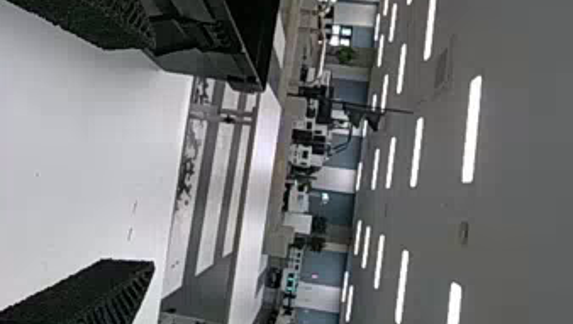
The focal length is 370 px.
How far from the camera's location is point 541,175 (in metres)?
2.850

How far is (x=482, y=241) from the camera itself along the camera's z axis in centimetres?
371.9

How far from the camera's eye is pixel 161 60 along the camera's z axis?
18.32 inches

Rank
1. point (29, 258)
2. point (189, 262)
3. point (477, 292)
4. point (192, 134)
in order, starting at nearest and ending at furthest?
1. point (29, 258)
2. point (192, 134)
3. point (189, 262)
4. point (477, 292)

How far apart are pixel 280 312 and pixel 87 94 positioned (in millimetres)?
12173

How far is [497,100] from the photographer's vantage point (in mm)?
3797

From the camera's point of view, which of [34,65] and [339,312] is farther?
[339,312]

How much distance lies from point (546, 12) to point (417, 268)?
13.057ft

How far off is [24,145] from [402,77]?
30.475ft

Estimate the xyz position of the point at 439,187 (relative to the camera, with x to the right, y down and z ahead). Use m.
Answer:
(2.205, 0.365, 5.248)

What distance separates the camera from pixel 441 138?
548.6cm

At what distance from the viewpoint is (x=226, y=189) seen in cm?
397.4

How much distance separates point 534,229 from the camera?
2.857m

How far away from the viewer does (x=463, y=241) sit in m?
4.194

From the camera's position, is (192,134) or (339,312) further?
(339,312)

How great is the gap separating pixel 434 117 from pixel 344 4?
25.938 feet

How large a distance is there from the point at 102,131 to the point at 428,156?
624.0 cm

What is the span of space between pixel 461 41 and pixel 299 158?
5.199 metres

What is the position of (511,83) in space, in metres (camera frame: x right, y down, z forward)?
(2.211, -0.769, 3.547)

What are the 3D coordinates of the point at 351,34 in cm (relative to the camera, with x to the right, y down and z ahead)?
(221.4, -431.7, 1232.1)

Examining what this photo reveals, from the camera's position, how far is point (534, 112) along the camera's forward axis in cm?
307.6

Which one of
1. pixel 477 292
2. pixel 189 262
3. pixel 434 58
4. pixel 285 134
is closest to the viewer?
pixel 189 262

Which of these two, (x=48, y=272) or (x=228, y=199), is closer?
(x=48, y=272)
